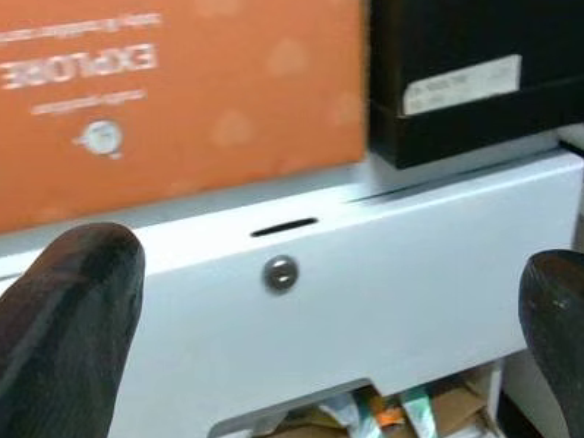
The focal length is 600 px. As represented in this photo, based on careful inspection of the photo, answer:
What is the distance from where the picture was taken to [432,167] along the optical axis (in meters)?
0.346

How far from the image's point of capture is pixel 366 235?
0.324m

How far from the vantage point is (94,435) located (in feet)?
0.256

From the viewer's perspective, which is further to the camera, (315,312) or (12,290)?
(315,312)

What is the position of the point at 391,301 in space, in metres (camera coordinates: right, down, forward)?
(0.059, 0.049, 0.355)

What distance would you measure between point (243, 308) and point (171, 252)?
0.056 m

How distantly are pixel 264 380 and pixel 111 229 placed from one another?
283mm

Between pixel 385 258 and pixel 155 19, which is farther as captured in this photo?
pixel 385 258

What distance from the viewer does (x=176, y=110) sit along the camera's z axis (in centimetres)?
27.8

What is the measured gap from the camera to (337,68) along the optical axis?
0.287 meters

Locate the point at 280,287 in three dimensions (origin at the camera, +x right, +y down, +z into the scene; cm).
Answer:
(-0.6, 3.8, 32.9)

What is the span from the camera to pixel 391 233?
1.078 feet

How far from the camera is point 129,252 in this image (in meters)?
0.093

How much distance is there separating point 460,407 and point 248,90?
0.316 meters

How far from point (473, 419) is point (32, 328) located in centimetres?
47.3

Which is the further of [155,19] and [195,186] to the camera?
[195,186]

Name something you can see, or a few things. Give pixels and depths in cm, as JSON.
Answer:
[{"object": "small round metal lock", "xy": [281, 271], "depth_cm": 32.3}, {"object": "black rectangular file box", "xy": [537, 10], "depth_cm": 30.1}, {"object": "matte orange carton", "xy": [100, 54], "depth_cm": 25.7}]

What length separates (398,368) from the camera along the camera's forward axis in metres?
0.385
